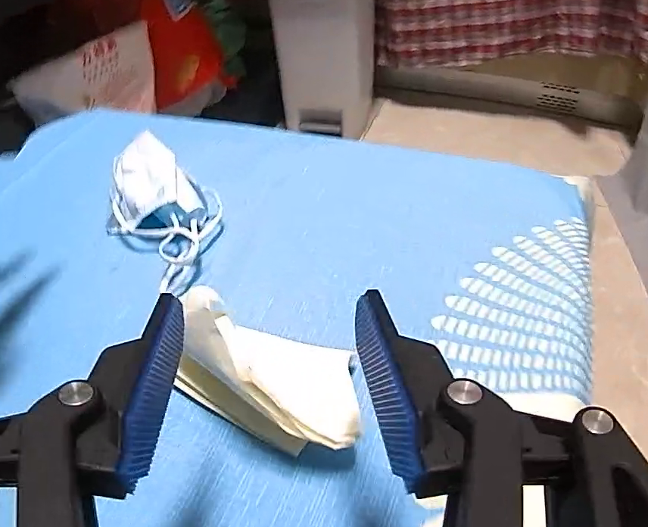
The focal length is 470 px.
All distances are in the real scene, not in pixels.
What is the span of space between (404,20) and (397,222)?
2.621 feet

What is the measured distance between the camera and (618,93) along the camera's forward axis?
2.862ft

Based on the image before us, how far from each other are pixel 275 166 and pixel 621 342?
54.1cm

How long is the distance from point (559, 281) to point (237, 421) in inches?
6.75

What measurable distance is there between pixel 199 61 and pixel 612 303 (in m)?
0.789

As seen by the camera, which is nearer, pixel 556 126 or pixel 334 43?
pixel 334 43

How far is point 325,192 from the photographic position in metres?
0.288

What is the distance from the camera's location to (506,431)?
0.236 feet

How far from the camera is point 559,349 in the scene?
0.633 ft

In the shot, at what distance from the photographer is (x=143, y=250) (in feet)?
0.837

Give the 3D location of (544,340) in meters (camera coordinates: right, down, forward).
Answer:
(0.103, 0.038, 0.198)

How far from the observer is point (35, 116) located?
1.495 feet

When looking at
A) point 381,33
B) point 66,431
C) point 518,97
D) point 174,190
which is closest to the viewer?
point 66,431

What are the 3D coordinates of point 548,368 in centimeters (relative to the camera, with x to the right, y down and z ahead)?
(10.0, 4.9, 18.7)

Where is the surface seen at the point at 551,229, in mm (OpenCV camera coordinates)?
(137, -16, 255)

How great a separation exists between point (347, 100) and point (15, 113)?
2.057 ft

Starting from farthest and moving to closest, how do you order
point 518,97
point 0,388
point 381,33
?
point 518,97, point 381,33, point 0,388

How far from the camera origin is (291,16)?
0.755m

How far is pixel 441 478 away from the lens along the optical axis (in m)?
0.071

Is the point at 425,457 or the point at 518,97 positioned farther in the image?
the point at 518,97

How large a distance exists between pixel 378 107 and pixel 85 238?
0.898 meters

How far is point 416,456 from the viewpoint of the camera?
7.3 centimetres

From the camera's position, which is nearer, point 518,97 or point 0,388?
point 0,388
